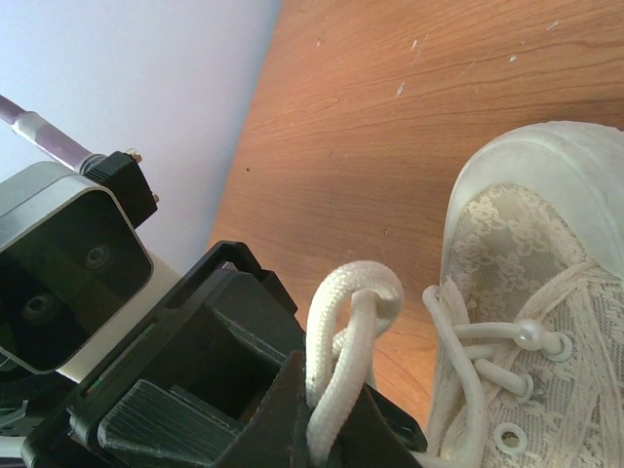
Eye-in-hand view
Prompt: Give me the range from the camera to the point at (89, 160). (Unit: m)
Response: 0.110m.

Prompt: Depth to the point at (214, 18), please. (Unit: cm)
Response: 67.6cm.

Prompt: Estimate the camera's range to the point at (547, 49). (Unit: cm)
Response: 20.9cm.

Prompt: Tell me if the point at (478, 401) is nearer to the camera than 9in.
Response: Yes.

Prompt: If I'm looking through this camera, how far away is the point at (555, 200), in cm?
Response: 13.5cm.

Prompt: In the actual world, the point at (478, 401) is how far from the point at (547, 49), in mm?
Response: 193mm.

